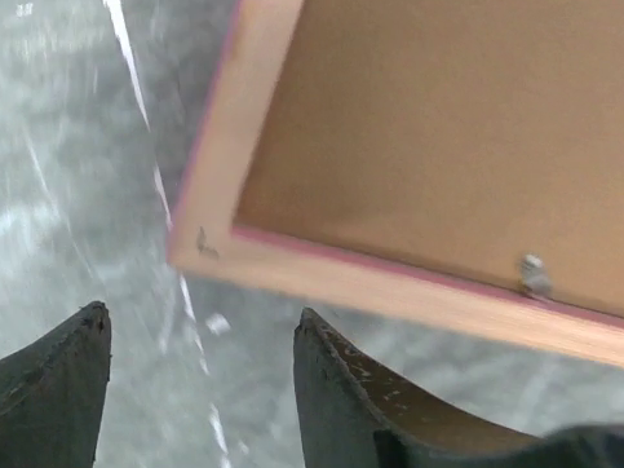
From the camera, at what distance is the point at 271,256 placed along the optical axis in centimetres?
17.5

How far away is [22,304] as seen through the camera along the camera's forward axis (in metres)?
0.178

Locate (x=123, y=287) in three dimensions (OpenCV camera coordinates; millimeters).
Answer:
(-65, 18, 185)

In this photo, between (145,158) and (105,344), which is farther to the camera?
(145,158)

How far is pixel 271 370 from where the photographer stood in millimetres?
213

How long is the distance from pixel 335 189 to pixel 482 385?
0.116 meters

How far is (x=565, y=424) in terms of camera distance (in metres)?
0.261

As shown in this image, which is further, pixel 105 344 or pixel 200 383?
pixel 200 383

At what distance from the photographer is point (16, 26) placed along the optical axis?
0.482 ft

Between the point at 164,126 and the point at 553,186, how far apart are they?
0.130 metres

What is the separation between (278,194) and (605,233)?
0.118 meters

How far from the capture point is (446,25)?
171 millimetres

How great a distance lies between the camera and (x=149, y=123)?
0.167m

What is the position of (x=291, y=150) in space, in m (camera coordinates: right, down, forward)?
(-0.007, -0.026, 0.173)

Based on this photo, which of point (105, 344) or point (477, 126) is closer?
point (105, 344)

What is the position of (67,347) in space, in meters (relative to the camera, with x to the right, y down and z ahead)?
(-0.047, 0.022, 0.101)

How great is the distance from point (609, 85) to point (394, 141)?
0.069 metres

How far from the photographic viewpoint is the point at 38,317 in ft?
0.594

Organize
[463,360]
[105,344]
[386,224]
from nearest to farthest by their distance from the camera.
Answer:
[105,344] < [386,224] < [463,360]

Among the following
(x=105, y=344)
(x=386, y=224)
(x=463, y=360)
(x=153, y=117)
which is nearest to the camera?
(x=105, y=344)

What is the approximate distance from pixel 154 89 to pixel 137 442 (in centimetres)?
13.7

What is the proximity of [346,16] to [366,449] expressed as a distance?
12.7cm

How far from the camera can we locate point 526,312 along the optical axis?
211mm
